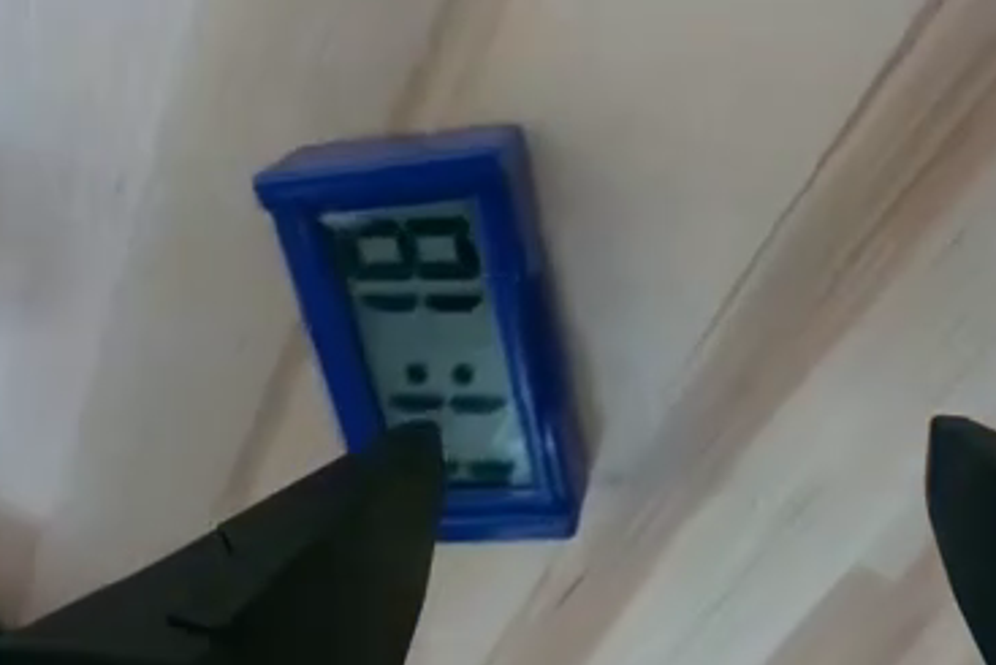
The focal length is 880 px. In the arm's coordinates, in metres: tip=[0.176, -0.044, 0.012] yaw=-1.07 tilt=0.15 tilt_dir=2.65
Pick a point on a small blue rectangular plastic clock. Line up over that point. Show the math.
Small blue rectangular plastic clock: pixel (403, 213)
Going straight down, the gripper lands at: (697, 346)
Offset right in the picture: about -0.039 m
Offset up in the picture: about 0.025 m
Picture right, in the arm's axes = (cos(yaw), sin(yaw)) = (cos(-1.07), sin(-1.07)) = (0.480, -0.877)
Picture up, in the arm's axes = (-sin(yaw), cos(yaw)) = (0.877, 0.480)
Move = offset right * picture right + offset up * picture up = -0.039 * (0.480, -0.877) + 0.025 * (0.877, 0.480) = (0.003, 0.046) m
Goal = tip + move = (0.176, -0.044) + (0.003, 0.046) = (0.179, 0.002) m
Length of the move = sqrt(0.003^2 + 0.046^2) = 0.046 m
Lined up before the move (within 0.02 m)? 0.046 >= 0.02, so no
